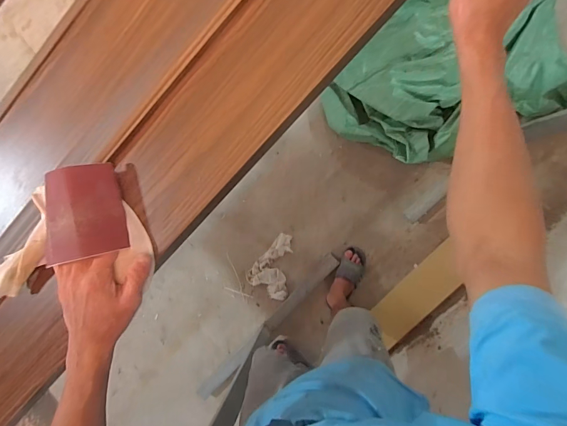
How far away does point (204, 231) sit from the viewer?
4.693ft

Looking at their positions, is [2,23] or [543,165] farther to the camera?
[2,23]

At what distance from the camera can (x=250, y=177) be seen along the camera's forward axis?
1.384 metres

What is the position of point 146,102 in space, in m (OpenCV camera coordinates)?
(-0.156, -0.126, 0.398)

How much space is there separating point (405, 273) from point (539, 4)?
1.030 m

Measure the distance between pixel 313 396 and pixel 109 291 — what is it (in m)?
0.373

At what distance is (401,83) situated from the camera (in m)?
1.109

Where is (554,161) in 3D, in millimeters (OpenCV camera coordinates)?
(986, -188, 1274)

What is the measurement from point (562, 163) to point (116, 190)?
1.498 meters

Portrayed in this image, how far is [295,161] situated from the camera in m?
1.400

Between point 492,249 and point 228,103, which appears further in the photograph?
point 228,103

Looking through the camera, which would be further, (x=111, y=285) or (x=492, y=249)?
(x=111, y=285)

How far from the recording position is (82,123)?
412mm

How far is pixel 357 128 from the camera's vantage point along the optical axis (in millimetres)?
1242

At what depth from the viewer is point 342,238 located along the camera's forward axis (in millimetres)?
1410

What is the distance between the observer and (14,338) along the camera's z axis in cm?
45.0

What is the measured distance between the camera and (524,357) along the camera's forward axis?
0.251 m

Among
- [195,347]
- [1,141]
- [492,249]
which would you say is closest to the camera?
[492,249]

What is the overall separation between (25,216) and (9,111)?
130mm

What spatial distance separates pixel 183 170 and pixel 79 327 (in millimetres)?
206

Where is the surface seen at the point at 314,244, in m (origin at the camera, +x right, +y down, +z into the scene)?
(0.126, 0.126, 1.426)

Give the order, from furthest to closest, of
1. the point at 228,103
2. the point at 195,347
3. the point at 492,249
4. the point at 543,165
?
the point at 195,347 → the point at 543,165 → the point at 228,103 → the point at 492,249

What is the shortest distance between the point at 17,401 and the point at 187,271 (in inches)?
40.51
